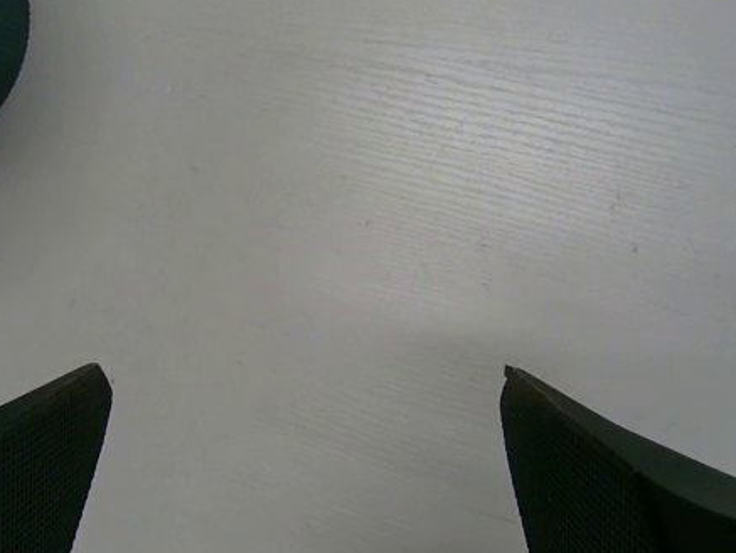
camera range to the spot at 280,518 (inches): 15.2
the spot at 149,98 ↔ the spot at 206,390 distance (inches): 7.4
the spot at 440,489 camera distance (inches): 14.3
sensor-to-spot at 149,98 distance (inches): 16.3
